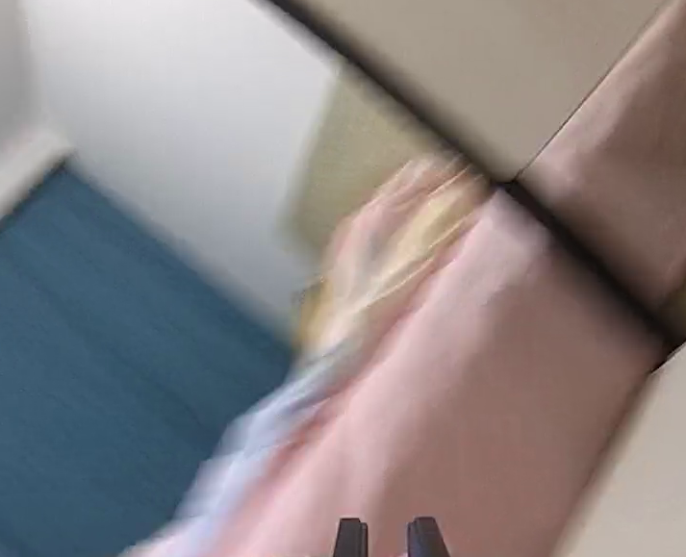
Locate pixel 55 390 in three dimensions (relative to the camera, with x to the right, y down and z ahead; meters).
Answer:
(-1.482, 0.539, 3.429)

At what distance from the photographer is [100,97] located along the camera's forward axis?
3.18 meters

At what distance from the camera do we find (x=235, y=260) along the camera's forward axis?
3.50 metres

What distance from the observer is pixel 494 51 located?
0.48m

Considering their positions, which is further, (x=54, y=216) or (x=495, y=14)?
(x=54, y=216)

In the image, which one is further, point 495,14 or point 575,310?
point 575,310

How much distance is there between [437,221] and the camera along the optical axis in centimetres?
81.8

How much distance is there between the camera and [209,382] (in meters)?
3.62

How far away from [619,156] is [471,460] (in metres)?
0.34

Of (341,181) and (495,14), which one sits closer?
(495,14)

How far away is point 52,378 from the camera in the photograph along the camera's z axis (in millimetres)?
3452

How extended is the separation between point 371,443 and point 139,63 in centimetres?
265.2

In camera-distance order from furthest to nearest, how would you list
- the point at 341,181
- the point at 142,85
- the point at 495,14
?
the point at 142,85 → the point at 341,181 → the point at 495,14

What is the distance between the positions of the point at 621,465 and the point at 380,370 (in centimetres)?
20.5

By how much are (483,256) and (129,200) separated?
3469mm

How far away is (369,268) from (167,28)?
1888mm

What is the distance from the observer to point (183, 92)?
108.10 inches

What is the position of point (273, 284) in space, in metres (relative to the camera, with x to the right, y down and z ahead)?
(-0.334, 0.025, 3.451)

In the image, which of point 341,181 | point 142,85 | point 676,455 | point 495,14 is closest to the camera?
point 676,455

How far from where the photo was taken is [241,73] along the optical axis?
2.43 m

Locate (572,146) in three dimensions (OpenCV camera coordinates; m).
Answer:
(0.217, -0.130, 0.653)

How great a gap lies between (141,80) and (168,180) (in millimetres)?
611

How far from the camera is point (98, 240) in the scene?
3.84 meters
